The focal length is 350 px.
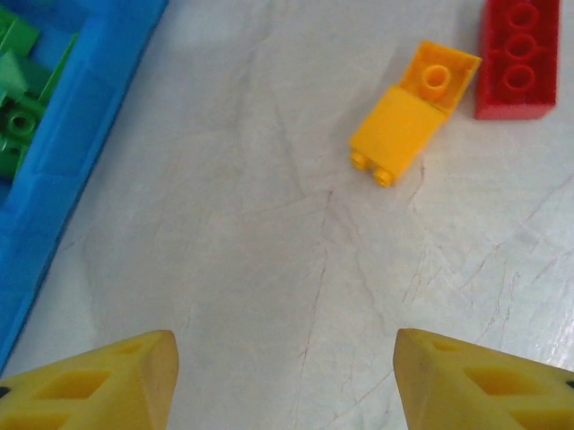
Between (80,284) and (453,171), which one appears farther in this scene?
(80,284)

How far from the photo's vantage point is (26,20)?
0.945 feet

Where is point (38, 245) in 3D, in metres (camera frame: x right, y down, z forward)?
(-0.161, 0.019, 0.230)

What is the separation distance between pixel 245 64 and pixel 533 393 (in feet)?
0.766

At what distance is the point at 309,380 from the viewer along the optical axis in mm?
208

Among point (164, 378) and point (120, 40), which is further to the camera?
point (120, 40)

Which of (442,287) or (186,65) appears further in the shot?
(186,65)

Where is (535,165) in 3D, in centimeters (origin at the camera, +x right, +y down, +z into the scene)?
(13.6, -2.7, 18.6)

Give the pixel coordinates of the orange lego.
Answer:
(407, 122)

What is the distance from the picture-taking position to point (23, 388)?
0.063 meters

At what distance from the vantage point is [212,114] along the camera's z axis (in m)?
0.243

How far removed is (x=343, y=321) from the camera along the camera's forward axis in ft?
0.675

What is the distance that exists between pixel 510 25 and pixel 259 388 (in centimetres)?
24.3

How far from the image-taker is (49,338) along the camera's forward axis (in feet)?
0.862

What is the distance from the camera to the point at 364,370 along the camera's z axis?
0.200 m

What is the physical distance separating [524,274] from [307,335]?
122 mm

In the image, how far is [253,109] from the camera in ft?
0.770

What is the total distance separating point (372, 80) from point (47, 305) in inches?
11.22
